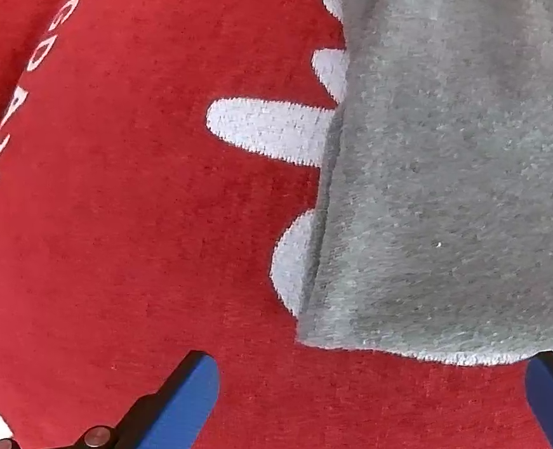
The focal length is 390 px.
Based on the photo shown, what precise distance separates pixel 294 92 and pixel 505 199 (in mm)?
98

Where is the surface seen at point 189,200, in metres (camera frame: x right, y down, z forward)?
(-0.037, -0.010, 0.162)

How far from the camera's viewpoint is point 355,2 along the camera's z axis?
0.527 ft

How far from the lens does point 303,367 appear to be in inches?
5.61

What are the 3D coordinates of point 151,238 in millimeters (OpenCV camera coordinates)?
(-54, 5, 163)

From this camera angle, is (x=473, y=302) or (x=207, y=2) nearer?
(x=473, y=302)

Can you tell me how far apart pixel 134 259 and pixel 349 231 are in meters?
0.10

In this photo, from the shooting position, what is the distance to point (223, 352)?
149 mm

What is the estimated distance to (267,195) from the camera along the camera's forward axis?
0.16m

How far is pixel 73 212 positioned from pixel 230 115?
0.09 meters

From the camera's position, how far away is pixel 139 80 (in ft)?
0.60

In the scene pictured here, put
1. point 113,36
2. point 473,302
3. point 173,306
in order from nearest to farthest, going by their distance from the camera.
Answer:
point 473,302 < point 173,306 < point 113,36

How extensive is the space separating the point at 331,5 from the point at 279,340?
0.518 ft

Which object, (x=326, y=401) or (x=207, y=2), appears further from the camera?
(x=207, y=2)

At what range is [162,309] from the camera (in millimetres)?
156

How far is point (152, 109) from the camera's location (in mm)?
177

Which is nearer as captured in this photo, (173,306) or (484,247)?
(484,247)

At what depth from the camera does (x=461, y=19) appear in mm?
136

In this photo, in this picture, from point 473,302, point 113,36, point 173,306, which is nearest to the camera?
point 473,302

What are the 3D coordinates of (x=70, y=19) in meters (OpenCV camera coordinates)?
(-0.150, -0.137, 0.217)

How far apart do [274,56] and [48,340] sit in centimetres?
17.4

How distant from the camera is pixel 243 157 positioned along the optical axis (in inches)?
6.36

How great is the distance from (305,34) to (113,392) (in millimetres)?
186
